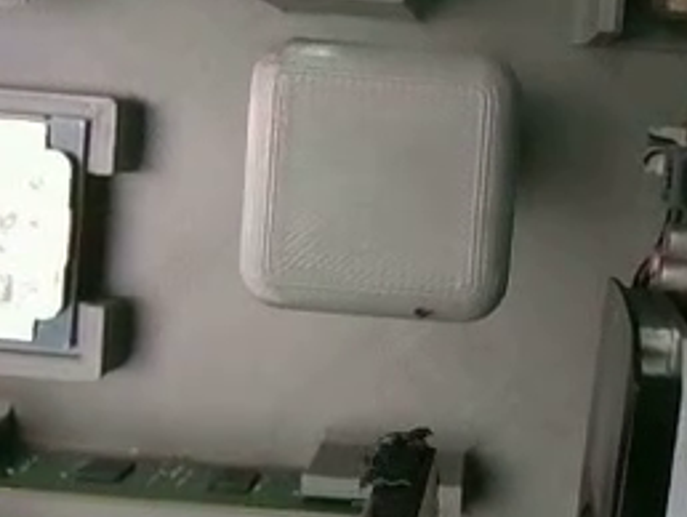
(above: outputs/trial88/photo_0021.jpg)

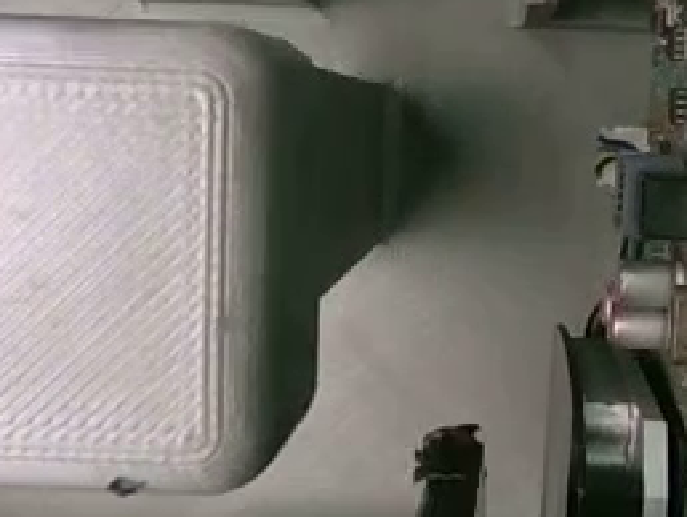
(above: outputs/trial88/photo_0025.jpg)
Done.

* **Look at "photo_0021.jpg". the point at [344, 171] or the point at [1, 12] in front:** point at [344, 171]
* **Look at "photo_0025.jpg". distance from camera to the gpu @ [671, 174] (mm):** 127
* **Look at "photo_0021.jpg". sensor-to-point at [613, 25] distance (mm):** 201
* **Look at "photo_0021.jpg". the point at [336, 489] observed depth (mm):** 239
